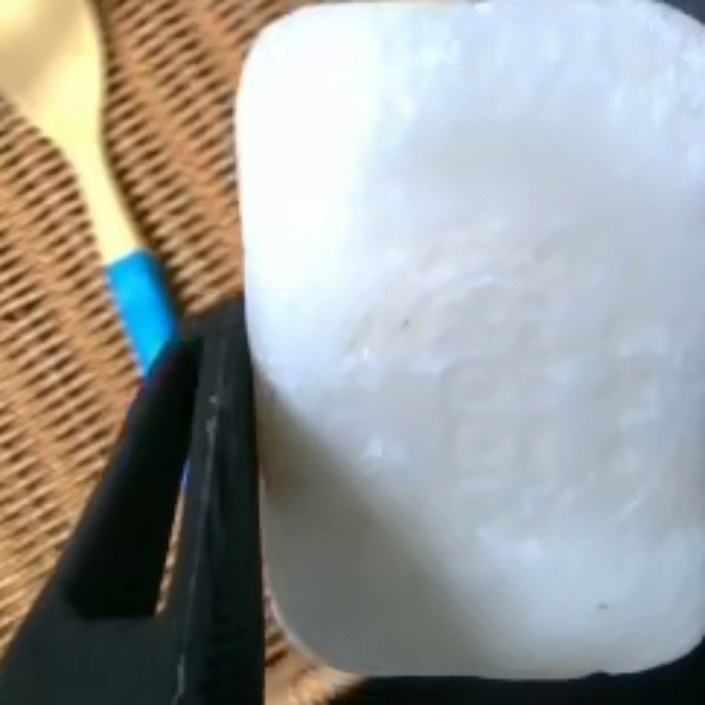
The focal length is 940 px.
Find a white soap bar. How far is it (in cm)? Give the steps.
Pixel: (496, 147)
Opposite edges: (495, 1), (495, 677)
Apparent span = 677 - 1 = 676 px
Actual span ~ 7.8 cm
Depth = focal length * actual span / apparent span = 940 * 7.8 / 676 = 10.8 cm
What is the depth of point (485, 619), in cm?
11.1
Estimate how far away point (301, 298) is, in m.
0.10
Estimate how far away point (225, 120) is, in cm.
29.8
